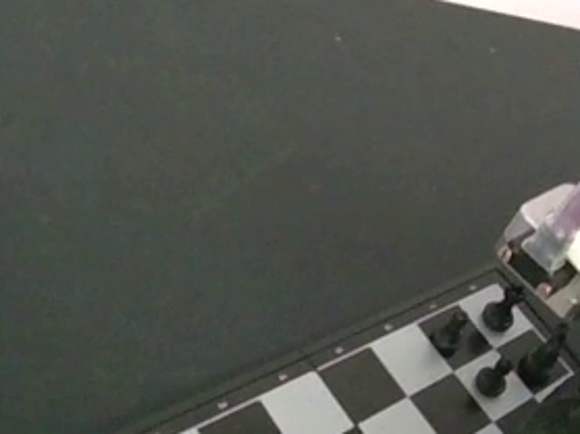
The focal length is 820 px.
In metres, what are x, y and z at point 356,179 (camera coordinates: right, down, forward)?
(0.042, -0.023, 0.498)

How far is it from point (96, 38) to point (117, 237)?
0.520 feet

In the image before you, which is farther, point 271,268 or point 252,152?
point 252,152

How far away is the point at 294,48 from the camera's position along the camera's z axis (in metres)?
0.572

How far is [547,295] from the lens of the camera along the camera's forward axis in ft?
0.894

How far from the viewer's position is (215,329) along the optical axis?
0.401 m

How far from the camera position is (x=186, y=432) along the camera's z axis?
1.131 feet

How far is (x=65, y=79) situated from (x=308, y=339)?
0.211 meters

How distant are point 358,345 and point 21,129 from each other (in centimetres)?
21.3

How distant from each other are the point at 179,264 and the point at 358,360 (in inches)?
4.05

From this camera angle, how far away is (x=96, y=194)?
1.437 feet

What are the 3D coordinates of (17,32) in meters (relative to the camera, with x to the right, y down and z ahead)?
(-0.158, -0.109, 0.506)

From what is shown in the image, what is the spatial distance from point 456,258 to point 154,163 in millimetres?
181

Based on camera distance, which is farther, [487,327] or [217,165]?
[217,165]

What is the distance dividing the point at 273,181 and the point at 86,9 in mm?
174

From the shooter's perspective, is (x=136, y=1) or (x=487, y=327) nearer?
(x=487, y=327)

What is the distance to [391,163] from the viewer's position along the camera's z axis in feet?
1.698

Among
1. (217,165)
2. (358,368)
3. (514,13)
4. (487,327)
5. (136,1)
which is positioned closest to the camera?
(358,368)

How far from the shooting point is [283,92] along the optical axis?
537 millimetres

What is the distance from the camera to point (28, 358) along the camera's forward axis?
36.8cm

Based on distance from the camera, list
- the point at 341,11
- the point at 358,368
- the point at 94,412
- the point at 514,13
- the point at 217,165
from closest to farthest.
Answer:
the point at 94,412 < the point at 358,368 < the point at 217,165 < the point at 341,11 < the point at 514,13

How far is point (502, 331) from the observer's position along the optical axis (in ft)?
1.395

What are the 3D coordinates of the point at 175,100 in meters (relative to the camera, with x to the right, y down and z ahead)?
(-0.067, -0.070, 0.502)
